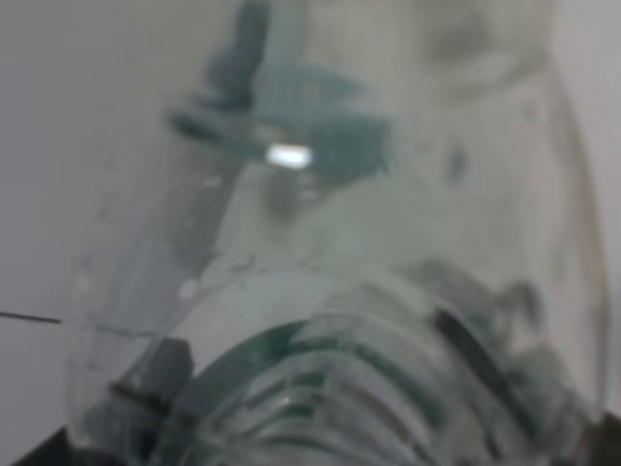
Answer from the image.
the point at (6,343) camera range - 49.6 cm
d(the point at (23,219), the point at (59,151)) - 6.5 cm
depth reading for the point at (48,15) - 41.5 cm
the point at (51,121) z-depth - 43.2 cm
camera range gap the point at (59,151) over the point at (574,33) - 12.2 cm
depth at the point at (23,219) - 45.6 cm
